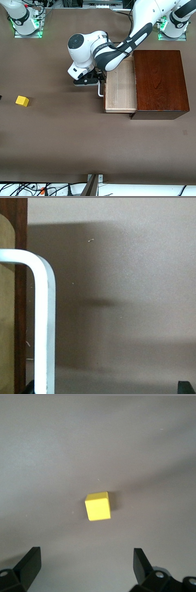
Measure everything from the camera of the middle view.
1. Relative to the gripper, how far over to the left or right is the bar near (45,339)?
Close to 34 mm to the left.
